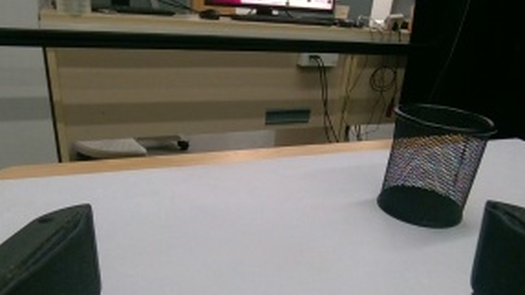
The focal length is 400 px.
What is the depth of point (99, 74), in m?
1.34
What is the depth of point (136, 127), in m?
1.48
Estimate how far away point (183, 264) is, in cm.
29.8
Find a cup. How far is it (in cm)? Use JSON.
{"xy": [432, 162], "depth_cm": 35.3}
